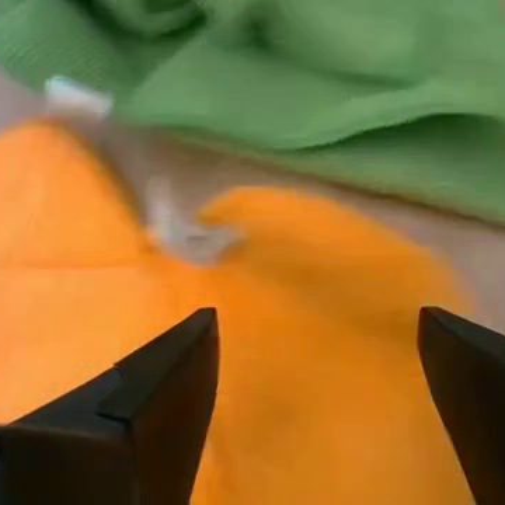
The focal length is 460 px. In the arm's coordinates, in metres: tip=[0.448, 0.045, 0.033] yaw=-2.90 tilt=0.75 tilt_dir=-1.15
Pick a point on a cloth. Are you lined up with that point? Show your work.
Cloth: pixel (16, 282)
Where the gripper would land if lowered straight down: (328, 357)
Error right in the image ≈ -0.111 m
Error up in the image ≈ 0.030 m
Image right, in the arm's axes = (cos(yaw), sin(yaw)) = (cos(-2.90), sin(-2.90)) = (-0.971, -0.239)
Image up, in the arm's axes = (-sin(yaw), cos(yaw)) = (0.239, -0.971)
Move = error right × image right + error up × image up = -0.111 × (-0.971, -0.239) + 0.030 × (0.239, -0.971) = (0.115, -0.003) m
Goal = tip + move = (0.448, 0.045) + (0.115, -0.003) = (0.563, 0.042) m
Length of the move = √(0.115² + (-0.003)²) = 0.115 m
Lined up (within 0.02 m)? 0.115 ≥ 0.02, so no
